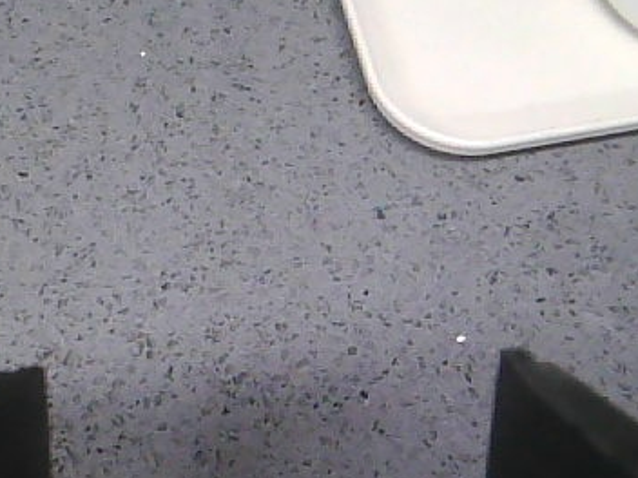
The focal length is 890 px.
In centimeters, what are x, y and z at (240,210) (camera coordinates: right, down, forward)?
(-2.5, -0.9, 28.1)

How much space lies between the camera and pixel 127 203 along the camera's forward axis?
277mm

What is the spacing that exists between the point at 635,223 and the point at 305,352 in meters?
0.118

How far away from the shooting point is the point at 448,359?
0.269 metres

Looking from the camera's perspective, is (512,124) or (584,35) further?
(584,35)

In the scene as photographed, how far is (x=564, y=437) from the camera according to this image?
0.098 metres

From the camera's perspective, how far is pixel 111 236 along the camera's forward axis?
10.71 inches

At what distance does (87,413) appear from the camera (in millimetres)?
248

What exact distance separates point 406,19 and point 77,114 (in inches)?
4.81

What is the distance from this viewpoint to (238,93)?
0.300 m

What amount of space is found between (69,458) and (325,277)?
0.299 ft

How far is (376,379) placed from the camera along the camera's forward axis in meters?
0.263

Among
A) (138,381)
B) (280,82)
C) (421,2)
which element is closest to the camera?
(138,381)

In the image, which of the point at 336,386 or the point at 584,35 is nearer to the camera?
the point at 336,386

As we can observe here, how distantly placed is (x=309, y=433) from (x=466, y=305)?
64 millimetres

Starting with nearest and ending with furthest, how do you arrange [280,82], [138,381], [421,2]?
[138,381] < [280,82] < [421,2]

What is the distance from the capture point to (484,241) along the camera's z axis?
287 millimetres

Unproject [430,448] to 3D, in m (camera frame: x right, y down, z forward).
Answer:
(0.031, 0.059, 0.257)

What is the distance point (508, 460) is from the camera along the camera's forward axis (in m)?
0.112

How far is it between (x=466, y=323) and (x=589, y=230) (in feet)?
0.179

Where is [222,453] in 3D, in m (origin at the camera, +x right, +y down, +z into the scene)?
(-0.027, 0.060, 0.248)

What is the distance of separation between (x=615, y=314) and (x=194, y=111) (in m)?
0.149

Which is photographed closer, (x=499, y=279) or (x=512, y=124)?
(x=499, y=279)
